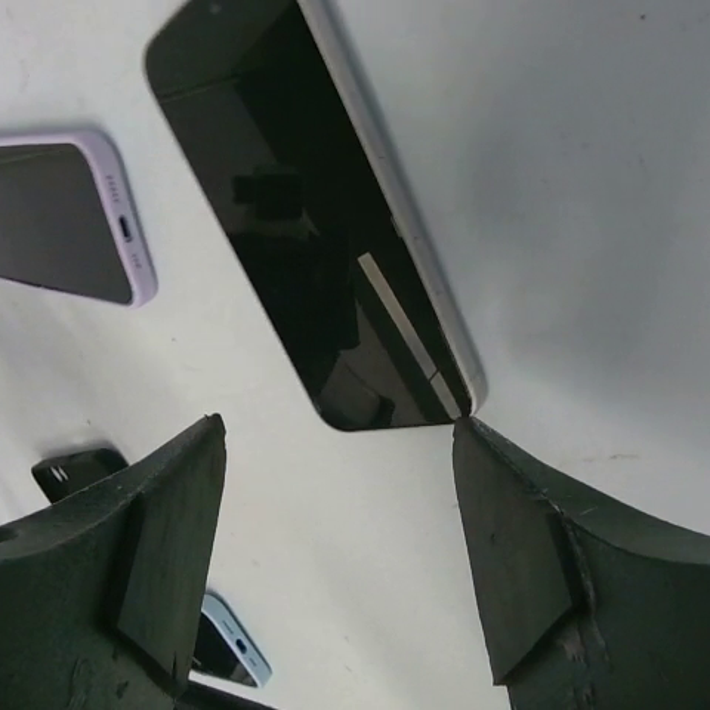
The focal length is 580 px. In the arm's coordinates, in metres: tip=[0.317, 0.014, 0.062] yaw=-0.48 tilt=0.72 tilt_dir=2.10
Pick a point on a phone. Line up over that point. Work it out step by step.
Phone: at (43, 200)
Spot straight below the gripper: (418, 360)
Error right in the picture ~ -0.188 m
Error up in the picture ~ 0.023 m
Picture right, in the arm's axes = (cos(yaw), sin(yaw)) = (cos(-0.48), sin(-0.48)) = (0.887, -0.462)
Picture up, in the arm's axes = (-sin(yaw), cos(yaw)) = (0.462, 0.887)
Move = error right * picture right + error up * picture up = -0.188 * (0.887, -0.462) + 0.023 * (0.462, 0.887) = (-0.156, 0.107) m
Goal = tip + move = (0.317, 0.014) + (-0.156, 0.107) = (0.161, 0.121) m
Length of the move = sqrt((-0.156)**2 + 0.107**2) = 0.189 m
Lined up to begin with (within 0.02 m)? 0.189 >= 0.02, so no
